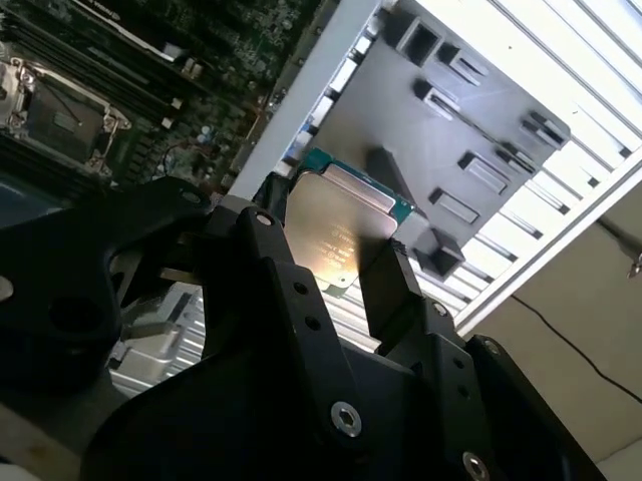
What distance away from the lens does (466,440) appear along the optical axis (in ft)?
0.23

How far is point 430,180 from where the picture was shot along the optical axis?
1.382 ft

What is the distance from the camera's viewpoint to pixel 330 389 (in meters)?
0.07

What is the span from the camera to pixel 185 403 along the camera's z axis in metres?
0.06

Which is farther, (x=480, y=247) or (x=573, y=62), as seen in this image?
(x=480, y=247)

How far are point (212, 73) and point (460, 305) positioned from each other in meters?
0.41

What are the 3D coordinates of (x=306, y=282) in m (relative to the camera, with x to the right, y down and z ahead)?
(-0.003, 0.010, 0.089)

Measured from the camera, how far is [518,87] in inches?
14.69

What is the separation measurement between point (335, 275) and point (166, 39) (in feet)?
0.93

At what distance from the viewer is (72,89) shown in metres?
0.35

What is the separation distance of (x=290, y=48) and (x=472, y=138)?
19.9 cm

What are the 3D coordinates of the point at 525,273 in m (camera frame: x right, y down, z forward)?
(0.259, 0.042, 0.500)

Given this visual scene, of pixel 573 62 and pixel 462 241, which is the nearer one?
pixel 573 62

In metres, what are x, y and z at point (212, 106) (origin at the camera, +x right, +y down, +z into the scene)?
(-0.098, -0.121, 0.358)

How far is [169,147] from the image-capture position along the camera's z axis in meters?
0.38

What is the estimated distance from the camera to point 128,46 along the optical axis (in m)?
0.33

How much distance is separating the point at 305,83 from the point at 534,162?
28.4 cm

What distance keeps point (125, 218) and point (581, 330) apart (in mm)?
2020

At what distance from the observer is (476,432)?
0.07m

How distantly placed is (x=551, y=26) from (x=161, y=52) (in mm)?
337

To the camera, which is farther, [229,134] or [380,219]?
[229,134]

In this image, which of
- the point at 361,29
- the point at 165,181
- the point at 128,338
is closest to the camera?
the point at 165,181

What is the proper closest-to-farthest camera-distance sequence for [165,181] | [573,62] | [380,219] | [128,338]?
[165,181], [380,219], [128,338], [573,62]
